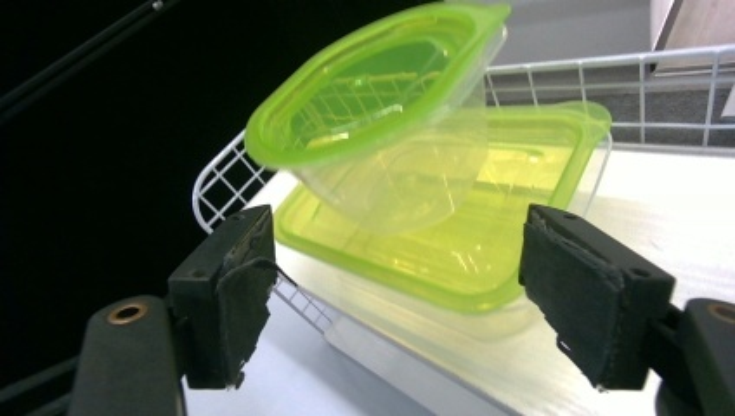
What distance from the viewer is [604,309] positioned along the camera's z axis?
0.227 ft

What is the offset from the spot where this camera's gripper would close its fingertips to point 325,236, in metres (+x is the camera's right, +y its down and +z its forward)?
(-0.032, 0.009, 0.096)

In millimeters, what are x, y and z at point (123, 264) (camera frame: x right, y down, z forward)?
(-688, 161, 1061)

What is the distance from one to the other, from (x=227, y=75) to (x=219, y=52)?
2.58 inches

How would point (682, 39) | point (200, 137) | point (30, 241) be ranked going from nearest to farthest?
point (30, 241) → point (200, 137) → point (682, 39)

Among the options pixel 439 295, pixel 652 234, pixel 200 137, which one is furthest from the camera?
pixel 200 137

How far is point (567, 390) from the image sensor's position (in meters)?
0.139

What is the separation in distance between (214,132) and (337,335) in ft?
2.982

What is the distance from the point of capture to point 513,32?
5.186 feet

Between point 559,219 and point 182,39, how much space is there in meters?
1.181

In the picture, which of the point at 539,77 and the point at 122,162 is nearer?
the point at 122,162

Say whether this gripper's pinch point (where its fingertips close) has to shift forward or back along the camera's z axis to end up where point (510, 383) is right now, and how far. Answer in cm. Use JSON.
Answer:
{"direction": "forward", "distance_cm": 3.7}

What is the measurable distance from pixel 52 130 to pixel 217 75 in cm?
43.2

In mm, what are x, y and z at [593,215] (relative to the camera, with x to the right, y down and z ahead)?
(112, 4, 184)

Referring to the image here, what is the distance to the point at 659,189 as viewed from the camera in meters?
0.177

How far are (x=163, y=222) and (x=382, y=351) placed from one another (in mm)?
945

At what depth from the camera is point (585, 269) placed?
7.4cm

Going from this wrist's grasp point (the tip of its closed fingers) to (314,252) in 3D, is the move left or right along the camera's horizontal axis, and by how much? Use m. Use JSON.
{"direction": "left", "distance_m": 0.035}

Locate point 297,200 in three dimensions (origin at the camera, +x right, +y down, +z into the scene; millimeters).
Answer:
(-43, -5, 231)

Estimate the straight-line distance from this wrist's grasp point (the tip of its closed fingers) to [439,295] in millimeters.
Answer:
38

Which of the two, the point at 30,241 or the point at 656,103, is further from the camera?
the point at 656,103

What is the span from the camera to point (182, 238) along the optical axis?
3.794ft

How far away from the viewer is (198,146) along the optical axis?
1124 mm

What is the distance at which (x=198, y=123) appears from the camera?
1.110m

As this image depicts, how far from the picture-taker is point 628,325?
2.63 inches

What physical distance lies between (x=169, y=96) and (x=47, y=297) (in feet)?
1.996

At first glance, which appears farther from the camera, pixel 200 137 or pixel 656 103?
pixel 656 103
